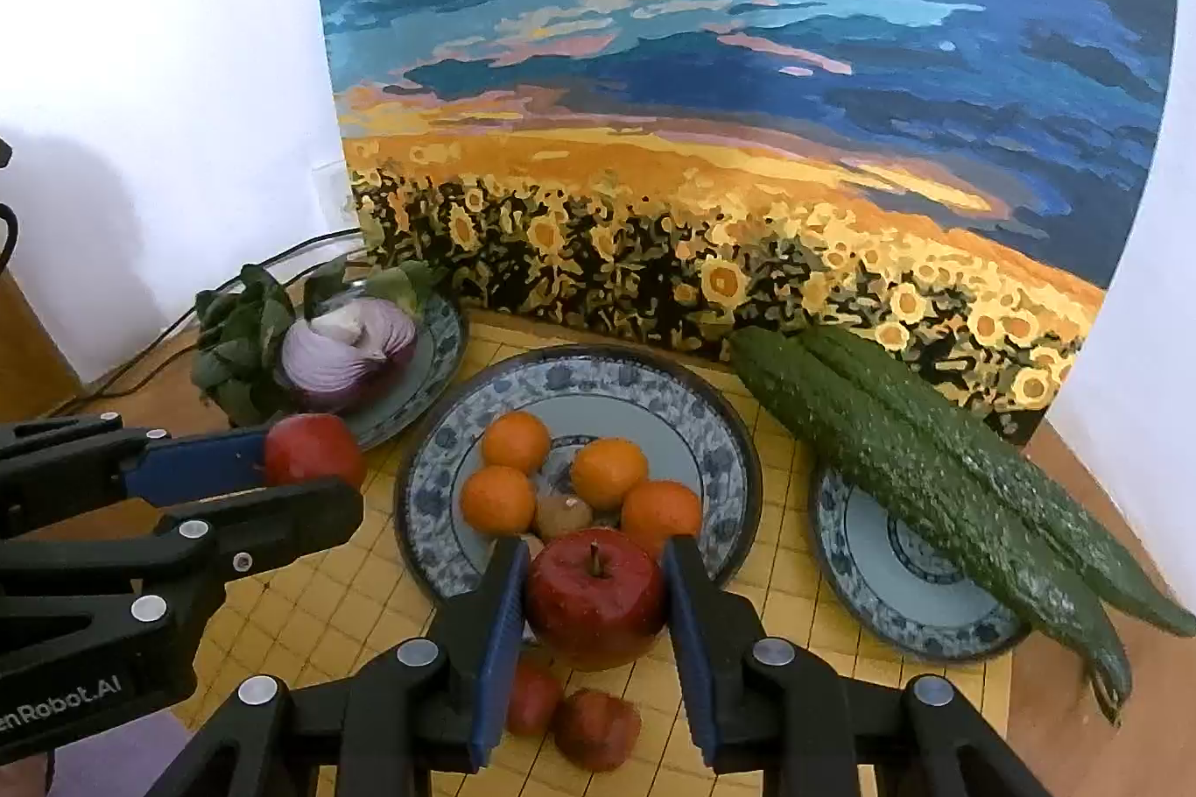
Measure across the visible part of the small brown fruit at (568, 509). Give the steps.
Actual span ≈ 2.4 cm
Edge pixels: (535, 518), (588, 504)
Apparent span = √((588 − 535)² + (518 − 504)²) = 55 px
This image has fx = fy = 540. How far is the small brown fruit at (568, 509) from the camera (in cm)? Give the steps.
Depth = focal length × actual span ÷ apparent span = 540 × 2.4 ÷ 55 = 23.6 cm
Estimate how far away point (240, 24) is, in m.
0.266
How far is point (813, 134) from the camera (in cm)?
21.6
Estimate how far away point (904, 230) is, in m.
0.226
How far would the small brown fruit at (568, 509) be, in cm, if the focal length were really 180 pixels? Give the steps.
Depth = focal length × actual span ÷ apparent span = 180 × 2.4 ÷ 55 = 7.9 cm
